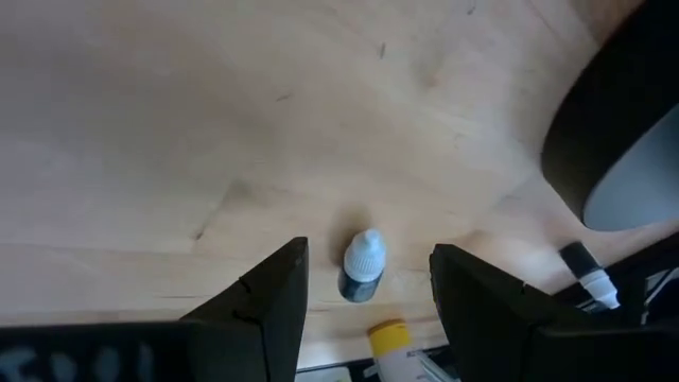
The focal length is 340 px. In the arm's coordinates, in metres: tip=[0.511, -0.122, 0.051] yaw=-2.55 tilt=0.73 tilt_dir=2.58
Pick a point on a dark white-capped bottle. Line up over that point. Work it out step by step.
Dark white-capped bottle: pixel (362, 270)
Where the gripper would land: (346, 190)
Error right in the picture ~ 0.001 m
Error up in the picture ~ -0.036 m
Picture right, in the arm's axes = (cos(yaw), sin(yaw)) = (cos(-2.55), sin(-2.55)) = (-0.830, -0.558)
Picture up, in the arm's axes = (-sin(yaw), cos(yaw)) = (0.558, -0.830)
Move = error right * picture right + error up * picture up = 0.001 * (-0.830, -0.558) + (-0.036) * (0.558, -0.830) = (-0.021, 0.029) m
Target = tip + move = (0.511, -0.122) + (-0.021, 0.029) = (0.490, -0.093) m
Distance to move = sqrt((-0.021)**2 + 0.029**2) = 0.036 m
Lined up before the move (within 0.02 m)? 0.036 >= 0.02, so no
